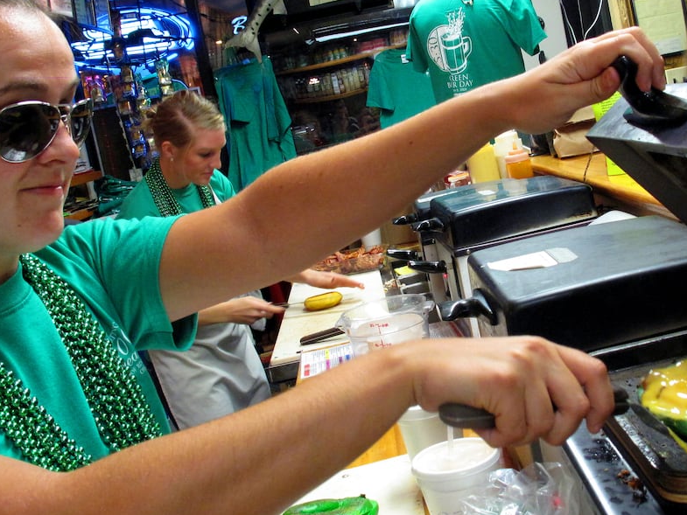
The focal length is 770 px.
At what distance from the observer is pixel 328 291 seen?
4066mm

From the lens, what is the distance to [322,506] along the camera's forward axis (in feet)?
5.51

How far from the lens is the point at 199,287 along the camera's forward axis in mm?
1467

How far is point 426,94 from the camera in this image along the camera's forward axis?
21.9 ft

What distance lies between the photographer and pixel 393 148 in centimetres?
129

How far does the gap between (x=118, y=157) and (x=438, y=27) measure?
10.6 feet

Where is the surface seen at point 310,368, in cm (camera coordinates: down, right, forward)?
(38, -11, 272)

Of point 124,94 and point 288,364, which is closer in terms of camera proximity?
point 288,364

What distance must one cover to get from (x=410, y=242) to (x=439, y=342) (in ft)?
13.6

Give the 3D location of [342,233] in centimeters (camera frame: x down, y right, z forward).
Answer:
(-4, 0, 141)

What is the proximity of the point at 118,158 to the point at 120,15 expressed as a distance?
134 cm

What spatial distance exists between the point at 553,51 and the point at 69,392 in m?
6.04

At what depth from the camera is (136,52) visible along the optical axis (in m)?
6.66

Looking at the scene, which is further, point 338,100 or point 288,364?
point 338,100

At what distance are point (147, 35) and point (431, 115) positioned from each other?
6.22 m

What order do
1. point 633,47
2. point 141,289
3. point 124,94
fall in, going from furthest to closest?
point 124,94 > point 141,289 > point 633,47

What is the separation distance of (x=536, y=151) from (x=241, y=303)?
5.70ft

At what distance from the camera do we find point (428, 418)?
1.70 m

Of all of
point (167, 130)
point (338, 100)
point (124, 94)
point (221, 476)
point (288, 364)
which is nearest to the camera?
point (221, 476)

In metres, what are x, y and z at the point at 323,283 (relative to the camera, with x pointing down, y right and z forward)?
(0.13, -0.10, 4.08)

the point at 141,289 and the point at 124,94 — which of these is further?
the point at 124,94

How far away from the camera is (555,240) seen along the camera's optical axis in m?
1.67

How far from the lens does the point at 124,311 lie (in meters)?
1.48
